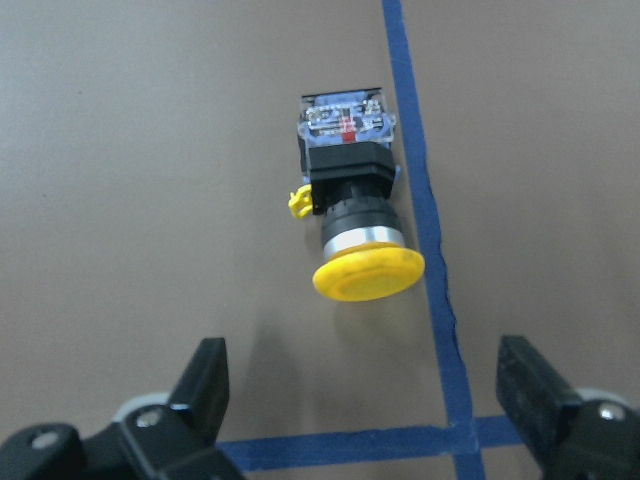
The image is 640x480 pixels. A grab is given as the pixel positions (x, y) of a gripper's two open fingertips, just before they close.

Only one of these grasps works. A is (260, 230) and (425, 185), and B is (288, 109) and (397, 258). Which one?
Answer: A

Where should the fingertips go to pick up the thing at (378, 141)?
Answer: [[262, 216], [418, 196]]

